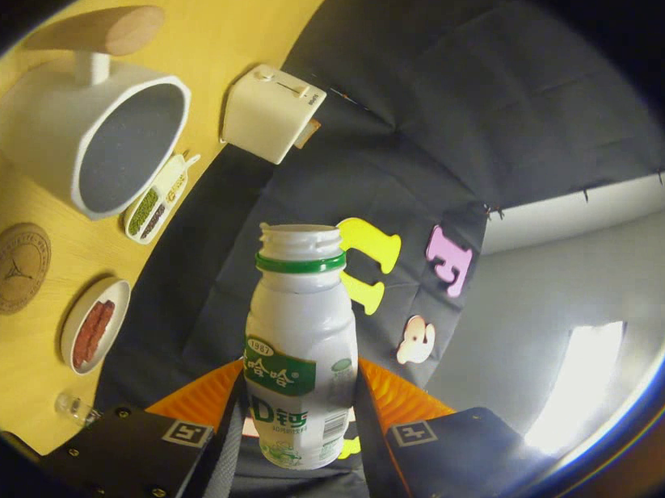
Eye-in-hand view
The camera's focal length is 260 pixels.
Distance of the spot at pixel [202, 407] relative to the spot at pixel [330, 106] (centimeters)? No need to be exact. I get 120 centimeters.
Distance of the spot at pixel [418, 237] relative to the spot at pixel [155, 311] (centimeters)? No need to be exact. I get 101 centimeters.
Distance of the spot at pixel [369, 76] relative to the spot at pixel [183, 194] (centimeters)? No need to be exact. I get 92 centimeters.
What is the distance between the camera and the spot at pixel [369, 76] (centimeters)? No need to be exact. The camera is 87 centimeters from the spot at pixel [369, 76].
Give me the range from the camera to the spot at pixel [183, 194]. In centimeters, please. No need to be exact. 52 centimeters or so.
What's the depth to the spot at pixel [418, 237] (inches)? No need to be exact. Looks like 43 inches.
